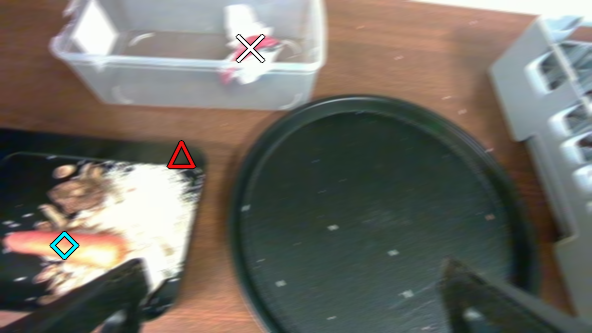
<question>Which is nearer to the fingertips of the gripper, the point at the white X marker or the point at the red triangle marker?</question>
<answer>the point at the red triangle marker</answer>
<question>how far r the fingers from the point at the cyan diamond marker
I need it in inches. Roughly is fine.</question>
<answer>12 inches</answer>
